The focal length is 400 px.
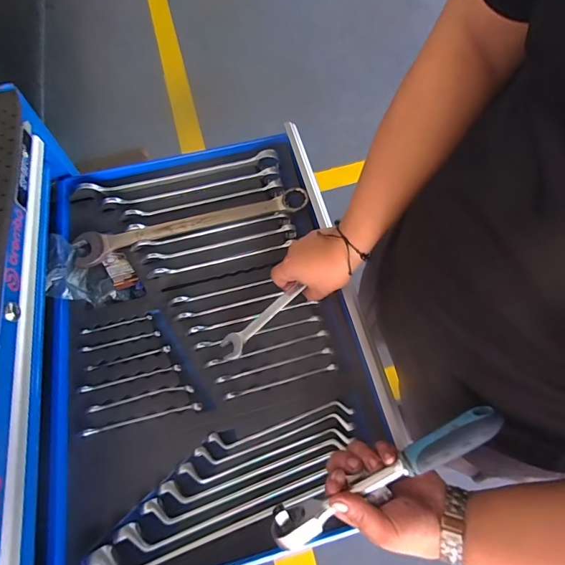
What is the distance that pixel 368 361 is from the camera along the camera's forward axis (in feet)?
1.780

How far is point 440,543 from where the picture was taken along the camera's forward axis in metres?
0.373

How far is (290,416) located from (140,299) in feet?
0.891

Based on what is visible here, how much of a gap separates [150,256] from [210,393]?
0.745 ft

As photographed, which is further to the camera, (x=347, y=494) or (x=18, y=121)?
(x=18, y=121)

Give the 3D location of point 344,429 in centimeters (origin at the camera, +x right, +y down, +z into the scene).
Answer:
(7.7, 18.1, 50.2)

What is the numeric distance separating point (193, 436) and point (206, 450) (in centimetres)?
2.5

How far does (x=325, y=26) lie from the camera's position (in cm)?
225.7

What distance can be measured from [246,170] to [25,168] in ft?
1.047

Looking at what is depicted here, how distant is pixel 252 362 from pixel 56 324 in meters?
0.288

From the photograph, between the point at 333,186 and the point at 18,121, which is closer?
the point at 18,121

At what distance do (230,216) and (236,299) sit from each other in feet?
0.439

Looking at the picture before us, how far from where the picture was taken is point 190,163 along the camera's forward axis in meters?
0.682

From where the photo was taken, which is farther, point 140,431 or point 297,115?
point 297,115

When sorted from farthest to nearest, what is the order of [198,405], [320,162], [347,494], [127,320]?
[320,162] → [127,320] → [198,405] → [347,494]

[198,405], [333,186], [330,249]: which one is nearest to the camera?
[330,249]

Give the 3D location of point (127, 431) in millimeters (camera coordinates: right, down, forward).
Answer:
(-190, 183, 511)

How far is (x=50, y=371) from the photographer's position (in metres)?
0.564

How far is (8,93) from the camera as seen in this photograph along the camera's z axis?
1.810 ft

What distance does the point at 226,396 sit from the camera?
0.519 m

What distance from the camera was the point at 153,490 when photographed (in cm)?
48.9

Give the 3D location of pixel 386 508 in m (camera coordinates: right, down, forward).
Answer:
(0.099, 0.214, 0.388)

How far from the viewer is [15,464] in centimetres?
42.2
